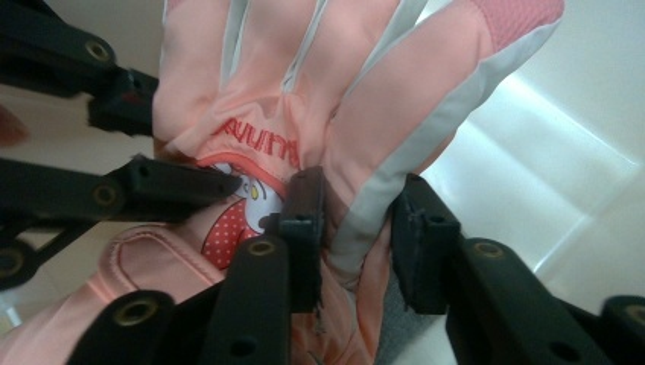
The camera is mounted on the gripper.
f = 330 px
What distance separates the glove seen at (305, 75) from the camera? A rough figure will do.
9 cm

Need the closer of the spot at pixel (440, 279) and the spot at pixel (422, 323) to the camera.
The spot at pixel (440, 279)

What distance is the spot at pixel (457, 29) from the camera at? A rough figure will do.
7 cm

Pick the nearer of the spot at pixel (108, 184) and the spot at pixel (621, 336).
The spot at pixel (621, 336)

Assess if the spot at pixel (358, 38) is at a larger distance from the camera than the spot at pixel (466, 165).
No

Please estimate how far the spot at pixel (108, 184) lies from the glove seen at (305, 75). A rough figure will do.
6 cm

